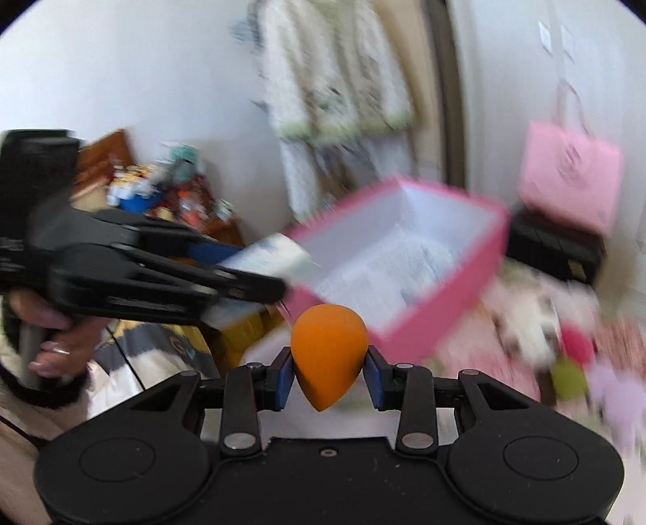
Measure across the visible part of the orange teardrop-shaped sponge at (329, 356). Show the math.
Physical size ≈ 3.2 cm
Edges: (294, 363), (366, 349)
Apparent size = √((366 - 294)² + (363 - 349)²) = 73 px
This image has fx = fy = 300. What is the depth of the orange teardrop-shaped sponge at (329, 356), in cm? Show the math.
Distance = focal length · physical size / apparent size = 300 · 3.2 / 73 = 13.2 cm
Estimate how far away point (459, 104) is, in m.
0.957
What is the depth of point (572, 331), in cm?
25.9
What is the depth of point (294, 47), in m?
0.735
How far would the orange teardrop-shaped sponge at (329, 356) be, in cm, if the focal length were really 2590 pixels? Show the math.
Distance = focal length · physical size / apparent size = 2590 · 3.2 / 73 = 113.5 cm
